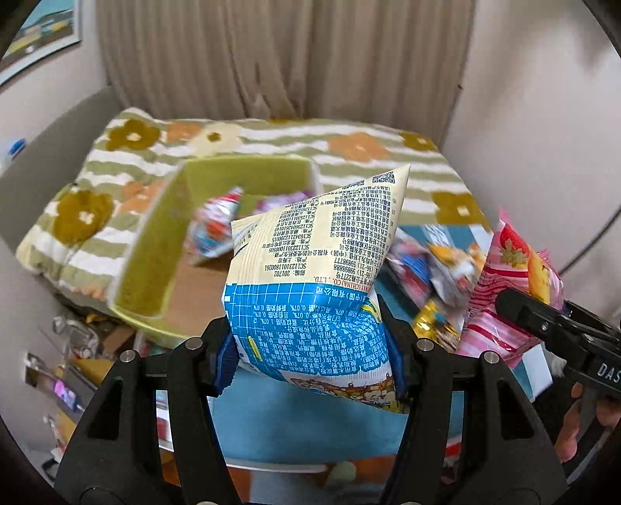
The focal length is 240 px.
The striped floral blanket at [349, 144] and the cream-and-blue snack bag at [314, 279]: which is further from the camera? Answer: The striped floral blanket
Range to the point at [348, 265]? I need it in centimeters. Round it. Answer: About 9 centimeters
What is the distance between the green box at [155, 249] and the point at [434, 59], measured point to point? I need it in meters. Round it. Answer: About 1.61 meters
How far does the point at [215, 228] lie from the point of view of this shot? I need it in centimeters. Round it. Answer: About 37 centimeters
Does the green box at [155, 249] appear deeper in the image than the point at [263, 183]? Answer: No
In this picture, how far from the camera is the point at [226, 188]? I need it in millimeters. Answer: About 446 millimeters
